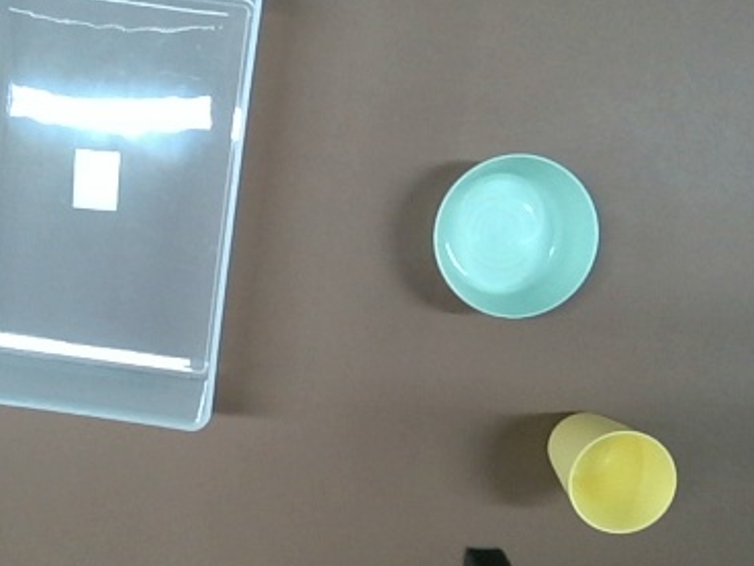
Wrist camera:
- Which side of the image, left or right, is nearer to the mint green bowl @ (515, 233)?
- right
- If a hook dragged the yellow cup horizontally until it lined up with the picture's centre, would it move left or right?
- left
- Which half of a non-mirrored copy of this photo contains the yellow cup, left or right?
- right
